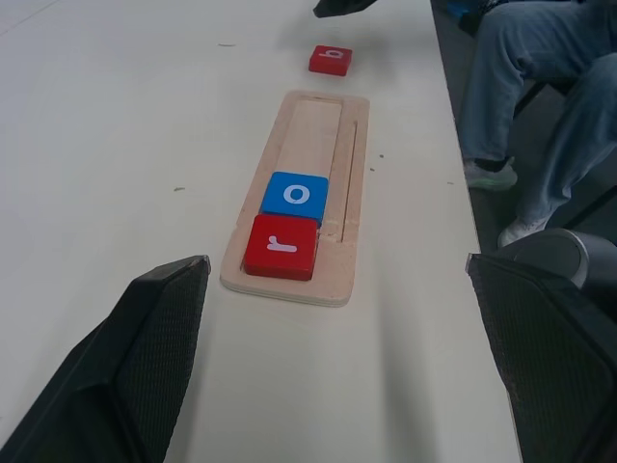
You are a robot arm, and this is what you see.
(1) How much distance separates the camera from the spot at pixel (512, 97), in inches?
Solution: 36.2 in
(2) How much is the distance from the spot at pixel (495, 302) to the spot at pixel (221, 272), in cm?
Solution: 12.4 cm
